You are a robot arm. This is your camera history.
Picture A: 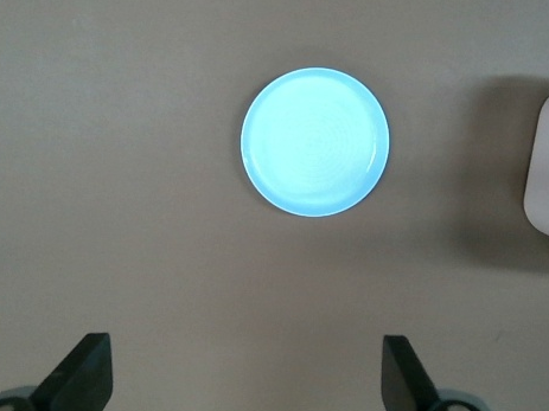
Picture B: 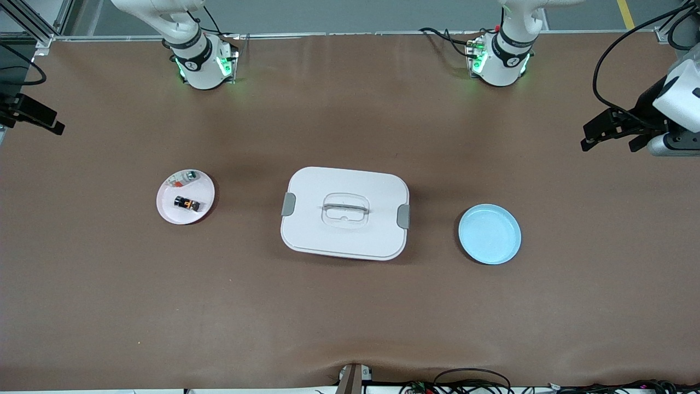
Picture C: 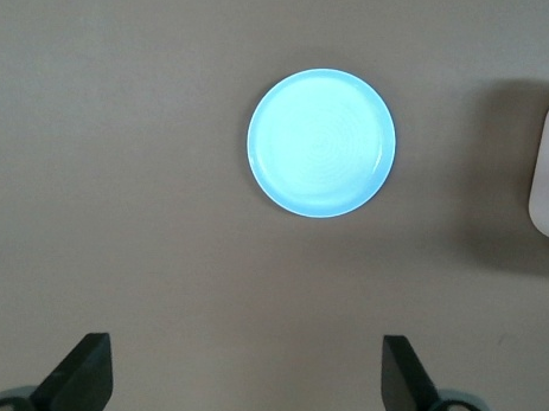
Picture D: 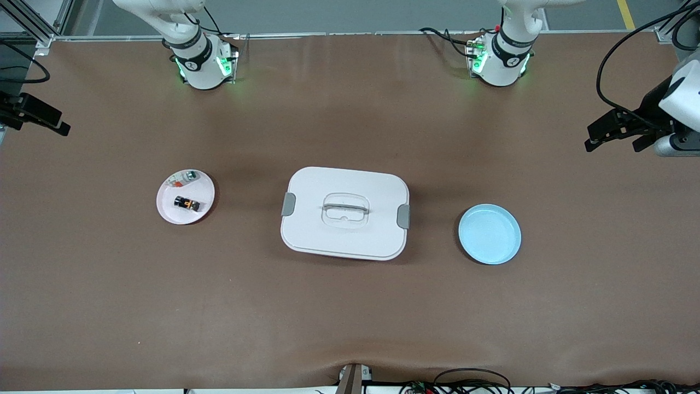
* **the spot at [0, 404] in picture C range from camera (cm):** 11
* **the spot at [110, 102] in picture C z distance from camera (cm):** 57
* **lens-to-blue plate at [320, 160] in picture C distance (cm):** 59
